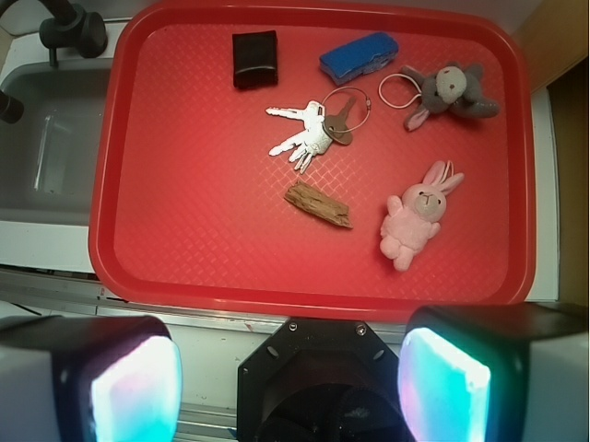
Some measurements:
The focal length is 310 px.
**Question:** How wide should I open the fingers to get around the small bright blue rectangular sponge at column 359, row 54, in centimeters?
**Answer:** 3.4 cm

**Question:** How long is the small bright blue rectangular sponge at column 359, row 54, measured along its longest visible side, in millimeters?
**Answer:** 74 mm

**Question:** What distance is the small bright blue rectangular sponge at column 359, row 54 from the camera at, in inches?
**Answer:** 10.9 in

